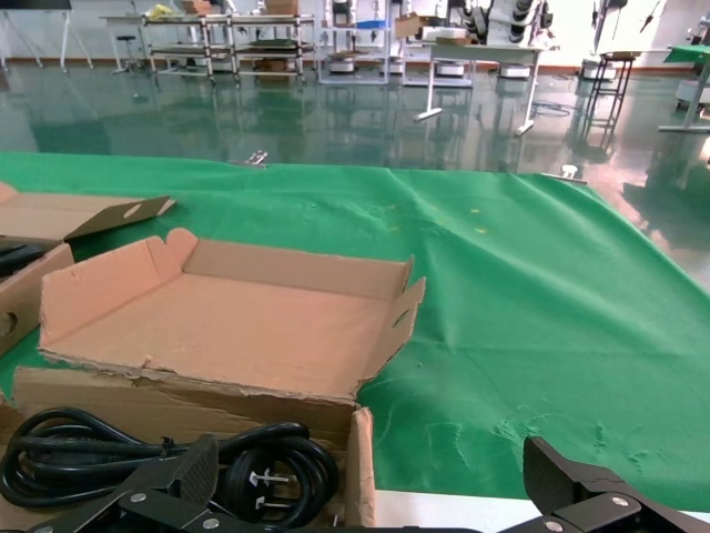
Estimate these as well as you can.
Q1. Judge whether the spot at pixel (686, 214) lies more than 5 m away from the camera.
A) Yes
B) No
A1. B

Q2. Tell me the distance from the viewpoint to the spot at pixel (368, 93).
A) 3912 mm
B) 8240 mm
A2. A

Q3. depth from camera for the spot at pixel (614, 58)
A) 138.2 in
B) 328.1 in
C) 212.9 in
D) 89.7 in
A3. A

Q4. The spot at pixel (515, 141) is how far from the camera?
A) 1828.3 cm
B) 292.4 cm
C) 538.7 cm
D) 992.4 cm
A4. B

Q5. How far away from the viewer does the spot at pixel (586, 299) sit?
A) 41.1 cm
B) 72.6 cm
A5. A

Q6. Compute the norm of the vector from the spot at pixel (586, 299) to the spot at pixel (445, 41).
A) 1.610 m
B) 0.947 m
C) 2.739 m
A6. C

